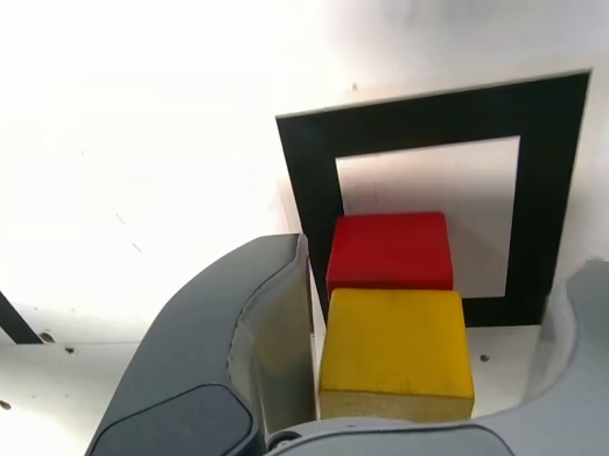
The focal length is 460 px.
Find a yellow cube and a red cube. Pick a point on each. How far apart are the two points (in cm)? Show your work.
Yellow cube: at (394, 360), depth: about 12.4 cm
Red cube: at (382, 251), depth: about 15.6 cm
Offset in the image plane: about 3.2 cm
Depth offset = 15.6 - 12.4 = 3.2 cm
Total distance = sqrt(offset in the image plane^2 + depth offset^2) = sqrt(3.2^2 + 3.2^2) = 4.5 cm
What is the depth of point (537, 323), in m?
0.197
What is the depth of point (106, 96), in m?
0.161
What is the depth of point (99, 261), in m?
0.214
